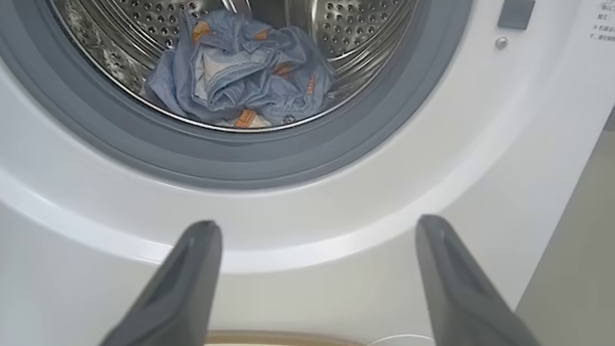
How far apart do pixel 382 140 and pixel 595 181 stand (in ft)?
2.714

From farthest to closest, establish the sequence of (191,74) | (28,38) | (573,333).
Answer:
(573,333)
(191,74)
(28,38)

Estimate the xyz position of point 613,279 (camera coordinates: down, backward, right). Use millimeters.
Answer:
(170, -753, 485)

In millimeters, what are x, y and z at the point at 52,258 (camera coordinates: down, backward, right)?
(68, -399, -202)

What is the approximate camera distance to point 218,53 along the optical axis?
0.466 m

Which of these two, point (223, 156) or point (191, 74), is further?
point (191, 74)

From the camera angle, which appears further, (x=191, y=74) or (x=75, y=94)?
(x=191, y=74)

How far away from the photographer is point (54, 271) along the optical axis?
0.407 m

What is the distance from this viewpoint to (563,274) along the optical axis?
75.6 cm

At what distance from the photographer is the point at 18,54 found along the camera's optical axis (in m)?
0.316

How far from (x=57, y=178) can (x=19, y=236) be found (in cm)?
5.6

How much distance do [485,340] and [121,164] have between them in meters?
0.346

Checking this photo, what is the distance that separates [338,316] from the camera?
463 mm

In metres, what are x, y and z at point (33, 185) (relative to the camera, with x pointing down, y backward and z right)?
(0.010, -0.375, -0.205)

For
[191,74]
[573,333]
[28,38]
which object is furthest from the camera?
[573,333]

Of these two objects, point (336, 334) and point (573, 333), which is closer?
point (336, 334)

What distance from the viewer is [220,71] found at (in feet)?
1.488

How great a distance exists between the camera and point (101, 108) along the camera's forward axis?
356mm

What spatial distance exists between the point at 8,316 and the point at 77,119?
211 millimetres

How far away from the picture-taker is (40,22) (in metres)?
0.325

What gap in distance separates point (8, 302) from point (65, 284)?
5.8cm

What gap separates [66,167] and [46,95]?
6.0cm

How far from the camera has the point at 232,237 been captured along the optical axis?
419mm
